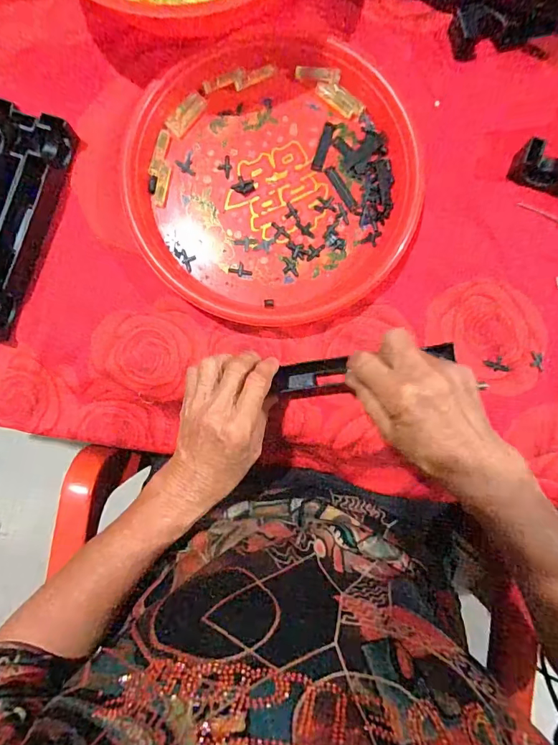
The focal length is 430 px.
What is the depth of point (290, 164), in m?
0.361
